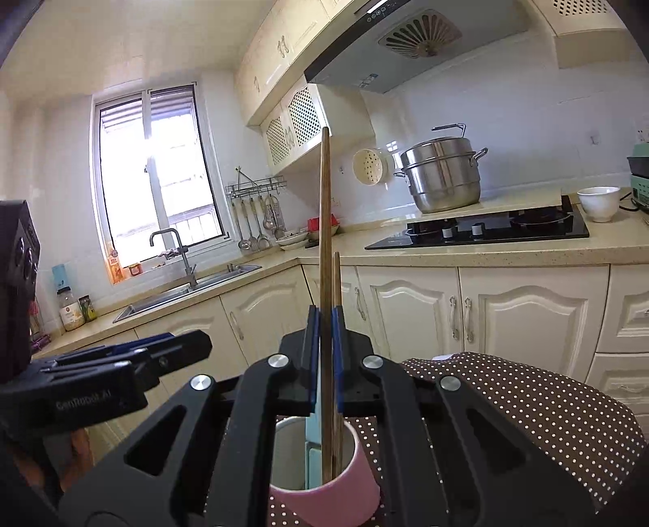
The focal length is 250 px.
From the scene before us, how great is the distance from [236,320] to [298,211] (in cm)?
105.6

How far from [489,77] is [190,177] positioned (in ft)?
6.144

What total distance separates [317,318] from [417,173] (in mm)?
822

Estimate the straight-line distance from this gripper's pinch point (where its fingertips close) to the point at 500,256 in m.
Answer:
0.515

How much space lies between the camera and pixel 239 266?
59.10 inches

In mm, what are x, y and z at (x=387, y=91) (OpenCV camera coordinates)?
(339, -871, 1142)

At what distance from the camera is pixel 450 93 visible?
2.876 ft

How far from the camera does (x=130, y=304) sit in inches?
45.24

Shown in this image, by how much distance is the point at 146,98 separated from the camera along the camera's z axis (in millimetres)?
1272

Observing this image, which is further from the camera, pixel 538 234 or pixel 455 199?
pixel 455 199

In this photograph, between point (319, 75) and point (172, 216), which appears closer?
point (319, 75)

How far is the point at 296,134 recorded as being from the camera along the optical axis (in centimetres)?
139.2

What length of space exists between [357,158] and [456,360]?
1.328m

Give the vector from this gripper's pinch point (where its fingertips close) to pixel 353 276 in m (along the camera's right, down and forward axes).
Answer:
(0.103, 0.061, 0.806)

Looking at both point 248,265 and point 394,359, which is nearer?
point 394,359

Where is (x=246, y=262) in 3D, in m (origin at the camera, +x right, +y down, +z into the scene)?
(-0.526, 0.079, 1.614)

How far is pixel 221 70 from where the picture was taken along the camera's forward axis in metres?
1.525

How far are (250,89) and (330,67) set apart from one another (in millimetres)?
927

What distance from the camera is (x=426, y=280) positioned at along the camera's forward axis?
66.9 centimetres

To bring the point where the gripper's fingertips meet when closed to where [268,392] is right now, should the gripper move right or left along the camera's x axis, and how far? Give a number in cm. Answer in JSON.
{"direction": "left", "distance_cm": 1.8}

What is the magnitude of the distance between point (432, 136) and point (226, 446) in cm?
129.9

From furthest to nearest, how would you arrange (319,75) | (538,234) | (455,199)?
(319,75)
(455,199)
(538,234)

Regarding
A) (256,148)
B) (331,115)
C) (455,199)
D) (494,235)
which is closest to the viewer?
(494,235)

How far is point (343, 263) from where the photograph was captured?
3.112 feet

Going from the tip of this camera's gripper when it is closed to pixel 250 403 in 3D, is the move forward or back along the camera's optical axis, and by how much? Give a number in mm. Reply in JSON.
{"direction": "back", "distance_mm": 73}

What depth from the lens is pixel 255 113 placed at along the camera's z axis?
59.55 inches

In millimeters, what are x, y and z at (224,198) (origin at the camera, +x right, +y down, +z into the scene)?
(-698, -362, 1596)
